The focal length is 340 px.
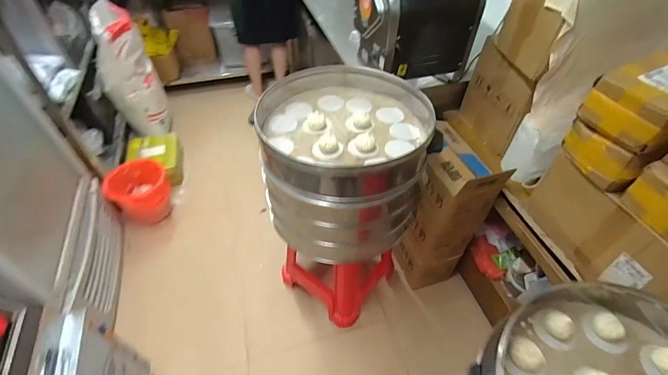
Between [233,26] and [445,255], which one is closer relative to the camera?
[445,255]

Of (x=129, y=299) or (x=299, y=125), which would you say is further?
(x=129, y=299)

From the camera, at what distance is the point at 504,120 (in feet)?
3.918

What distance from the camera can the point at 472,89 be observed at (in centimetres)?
131.1

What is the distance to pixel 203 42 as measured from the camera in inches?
94.44

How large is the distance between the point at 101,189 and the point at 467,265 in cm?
168.1

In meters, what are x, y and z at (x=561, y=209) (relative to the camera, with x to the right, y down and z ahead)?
(0.639, 0.063, 0.966)

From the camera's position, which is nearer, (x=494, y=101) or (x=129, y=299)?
(x=494, y=101)

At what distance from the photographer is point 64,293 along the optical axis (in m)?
1.178

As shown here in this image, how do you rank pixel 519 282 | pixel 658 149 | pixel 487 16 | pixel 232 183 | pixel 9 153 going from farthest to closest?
pixel 232 183 → pixel 487 16 → pixel 519 282 → pixel 9 153 → pixel 658 149

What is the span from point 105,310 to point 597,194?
172.3 centimetres

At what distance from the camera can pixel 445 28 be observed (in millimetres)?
1189

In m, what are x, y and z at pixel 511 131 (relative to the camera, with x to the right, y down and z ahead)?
(0.605, -0.192, 1.175)

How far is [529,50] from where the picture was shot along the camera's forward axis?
99.4 cm

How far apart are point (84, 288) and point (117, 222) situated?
1.414 feet

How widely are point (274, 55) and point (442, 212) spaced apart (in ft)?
5.637

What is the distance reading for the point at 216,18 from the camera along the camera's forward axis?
224.7 centimetres

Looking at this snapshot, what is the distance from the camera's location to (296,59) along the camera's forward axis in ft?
8.231

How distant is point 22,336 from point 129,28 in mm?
1480

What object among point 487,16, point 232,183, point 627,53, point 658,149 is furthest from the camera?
point 232,183

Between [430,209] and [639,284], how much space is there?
24.13 inches

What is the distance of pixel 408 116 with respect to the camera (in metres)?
1.113

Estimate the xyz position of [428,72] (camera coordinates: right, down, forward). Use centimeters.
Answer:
(35.3, -43.4, 129.1)
